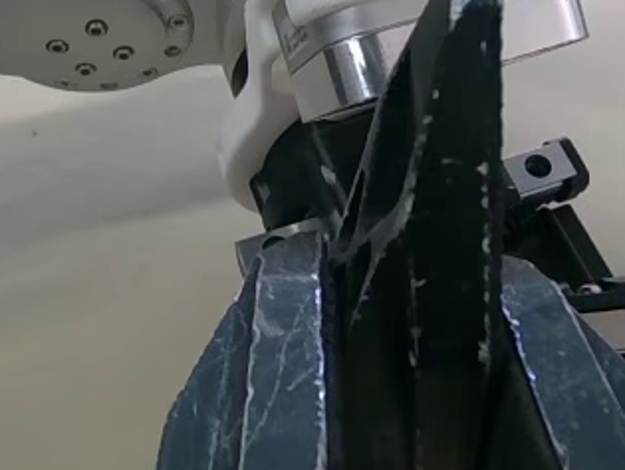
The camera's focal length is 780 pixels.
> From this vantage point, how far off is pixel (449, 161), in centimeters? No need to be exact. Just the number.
6
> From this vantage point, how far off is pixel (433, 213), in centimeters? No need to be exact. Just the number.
7
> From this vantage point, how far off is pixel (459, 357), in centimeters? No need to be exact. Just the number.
7
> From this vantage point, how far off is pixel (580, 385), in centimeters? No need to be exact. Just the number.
7
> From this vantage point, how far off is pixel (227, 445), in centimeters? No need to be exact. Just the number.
6
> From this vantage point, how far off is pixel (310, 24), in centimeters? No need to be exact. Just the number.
11
